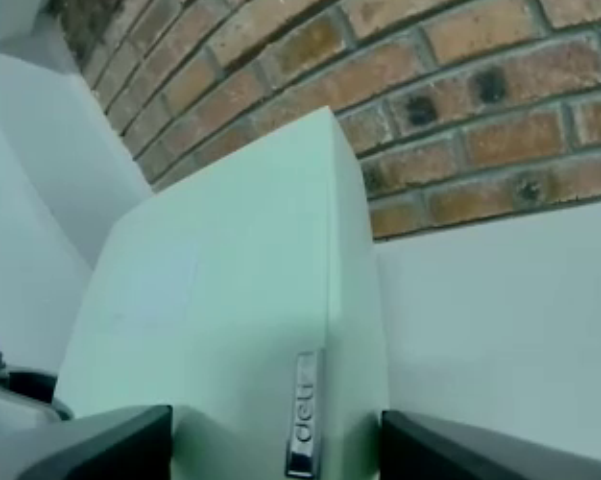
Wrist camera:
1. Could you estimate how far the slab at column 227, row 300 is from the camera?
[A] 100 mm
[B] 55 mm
A
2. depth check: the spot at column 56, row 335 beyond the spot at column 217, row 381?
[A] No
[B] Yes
B
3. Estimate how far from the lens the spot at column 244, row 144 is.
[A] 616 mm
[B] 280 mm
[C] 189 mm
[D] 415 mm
D
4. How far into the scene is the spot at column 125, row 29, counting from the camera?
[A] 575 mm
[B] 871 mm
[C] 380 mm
C
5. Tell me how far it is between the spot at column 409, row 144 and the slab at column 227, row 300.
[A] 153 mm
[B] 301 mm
B
